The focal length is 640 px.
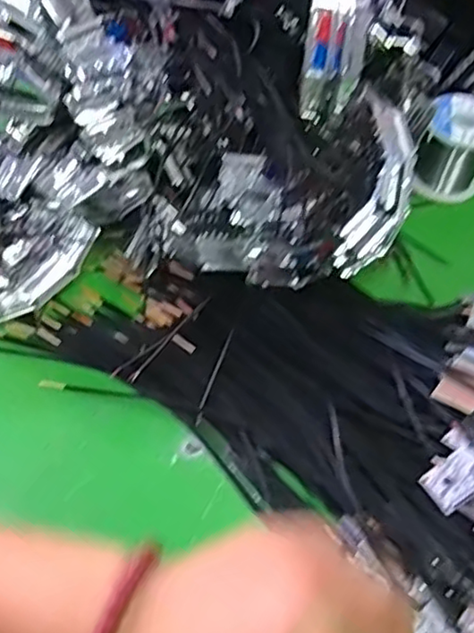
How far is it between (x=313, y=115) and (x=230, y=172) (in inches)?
2.91

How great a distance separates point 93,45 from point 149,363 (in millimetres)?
206

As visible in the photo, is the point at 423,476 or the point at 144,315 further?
the point at 144,315

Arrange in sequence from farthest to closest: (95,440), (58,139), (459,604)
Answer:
1. (58,139)
2. (95,440)
3. (459,604)

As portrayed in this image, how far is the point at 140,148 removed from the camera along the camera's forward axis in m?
0.45

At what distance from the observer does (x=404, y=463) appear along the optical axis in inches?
15.21

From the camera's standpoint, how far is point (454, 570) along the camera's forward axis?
36.7 centimetres

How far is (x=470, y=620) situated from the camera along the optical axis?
353 mm

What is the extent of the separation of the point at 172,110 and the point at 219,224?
0.08 m

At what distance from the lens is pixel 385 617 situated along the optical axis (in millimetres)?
236

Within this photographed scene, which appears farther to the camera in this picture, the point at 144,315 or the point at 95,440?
the point at 144,315

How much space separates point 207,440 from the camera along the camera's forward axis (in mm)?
406

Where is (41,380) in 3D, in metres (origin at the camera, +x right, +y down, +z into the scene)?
(-0.131, 0.043, 0.423)

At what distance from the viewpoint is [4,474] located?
15.22 inches

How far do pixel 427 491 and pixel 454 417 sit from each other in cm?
5.0

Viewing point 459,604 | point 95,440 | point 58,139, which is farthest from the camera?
point 58,139

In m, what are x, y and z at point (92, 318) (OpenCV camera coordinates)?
(-0.105, 0.001, 0.460)

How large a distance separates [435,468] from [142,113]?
29.3 cm

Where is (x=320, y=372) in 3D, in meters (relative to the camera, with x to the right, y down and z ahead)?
(0.055, 0.037, 0.423)

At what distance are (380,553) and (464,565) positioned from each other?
0.05 metres

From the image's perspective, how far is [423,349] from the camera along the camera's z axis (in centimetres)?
42.9

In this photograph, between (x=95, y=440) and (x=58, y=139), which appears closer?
(x=95, y=440)

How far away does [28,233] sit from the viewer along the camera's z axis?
476mm
